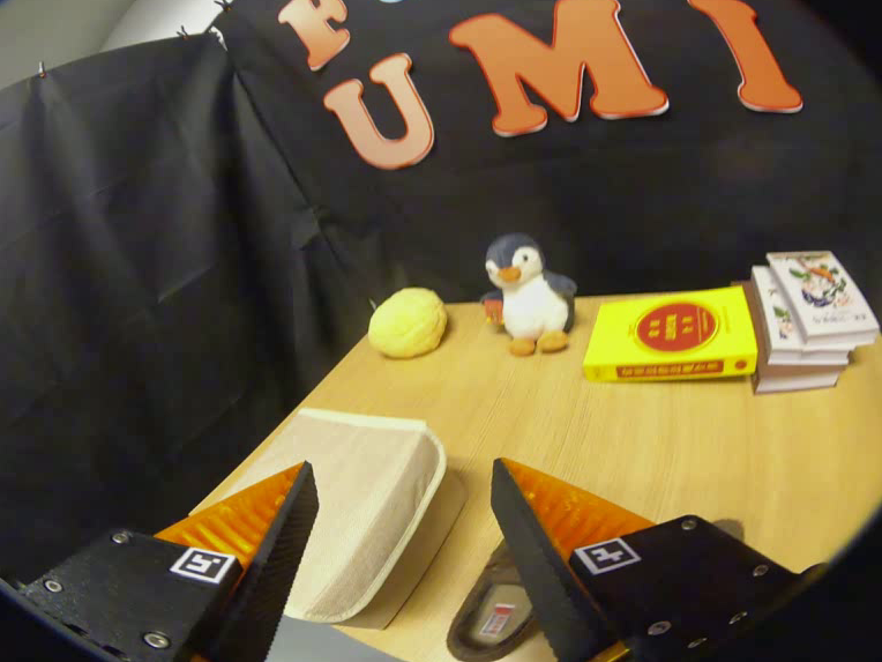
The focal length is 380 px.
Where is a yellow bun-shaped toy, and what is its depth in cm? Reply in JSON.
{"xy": [409, 321], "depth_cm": 75.0}
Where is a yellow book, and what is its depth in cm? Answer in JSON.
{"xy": [670, 335], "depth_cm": 45.6}
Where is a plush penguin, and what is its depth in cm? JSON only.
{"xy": [537, 292], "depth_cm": 62.2}
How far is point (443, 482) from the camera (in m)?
0.39
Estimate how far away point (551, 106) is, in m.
0.58
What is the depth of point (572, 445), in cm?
43.8
